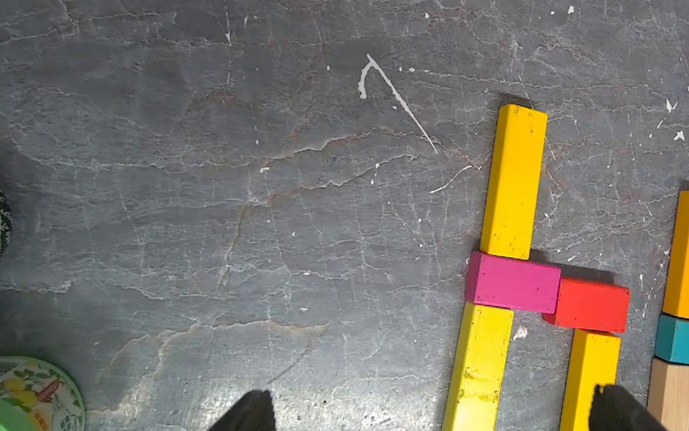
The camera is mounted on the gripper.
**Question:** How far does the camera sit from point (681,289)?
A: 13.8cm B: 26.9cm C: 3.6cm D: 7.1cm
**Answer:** B: 26.9cm

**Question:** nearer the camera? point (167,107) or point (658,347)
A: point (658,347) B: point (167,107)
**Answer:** B: point (167,107)

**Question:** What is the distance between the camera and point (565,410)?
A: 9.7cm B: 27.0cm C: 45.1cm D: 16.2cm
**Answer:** B: 27.0cm

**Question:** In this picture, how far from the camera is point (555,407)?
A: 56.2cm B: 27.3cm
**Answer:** B: 27.3cm

